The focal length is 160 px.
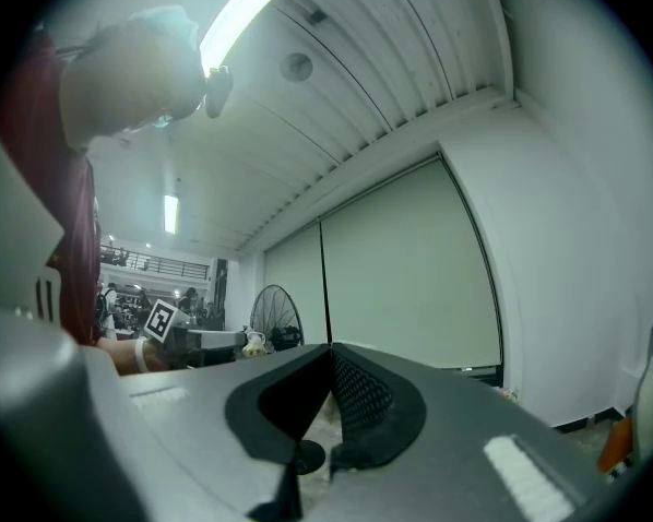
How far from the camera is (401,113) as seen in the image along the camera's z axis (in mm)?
1176

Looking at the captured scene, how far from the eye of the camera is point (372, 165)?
61.18 inches

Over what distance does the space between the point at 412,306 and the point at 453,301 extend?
35.2 cm

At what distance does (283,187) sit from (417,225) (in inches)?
70.71

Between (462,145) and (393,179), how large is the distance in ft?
2.538

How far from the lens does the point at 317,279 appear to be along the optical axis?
7.262ft

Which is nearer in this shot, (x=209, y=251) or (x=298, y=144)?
(x=298, y=144)

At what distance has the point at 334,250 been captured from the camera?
2078 mm

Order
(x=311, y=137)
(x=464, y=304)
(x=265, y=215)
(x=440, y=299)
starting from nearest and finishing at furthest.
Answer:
1. (x=464, y=304)
2. (x=440, y=299)
3. (x=311, y=137)
4. (x=265, y=215)

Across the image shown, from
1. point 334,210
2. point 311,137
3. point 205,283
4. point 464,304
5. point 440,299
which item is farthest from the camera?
point 205,283

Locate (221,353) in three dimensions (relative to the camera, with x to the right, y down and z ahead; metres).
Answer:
(-0.188, 0.163, 0.243)

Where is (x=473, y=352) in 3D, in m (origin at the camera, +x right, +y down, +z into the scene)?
(1.112, 0.700, 0.896)

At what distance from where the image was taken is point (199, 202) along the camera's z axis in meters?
2.158

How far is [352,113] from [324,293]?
198.8 centimetres

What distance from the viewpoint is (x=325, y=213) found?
7.489 feet

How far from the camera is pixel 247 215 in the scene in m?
2.712

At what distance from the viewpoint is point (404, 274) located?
1.418 metres

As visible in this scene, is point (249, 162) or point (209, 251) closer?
point (249, 162)

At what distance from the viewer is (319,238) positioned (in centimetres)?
232.4

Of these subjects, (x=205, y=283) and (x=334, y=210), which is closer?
(x=334, y=210)

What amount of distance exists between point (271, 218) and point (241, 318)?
7.736 ft

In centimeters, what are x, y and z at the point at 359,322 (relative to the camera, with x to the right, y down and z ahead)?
(34.9, 65.2, 165.3)

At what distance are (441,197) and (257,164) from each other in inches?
79.82
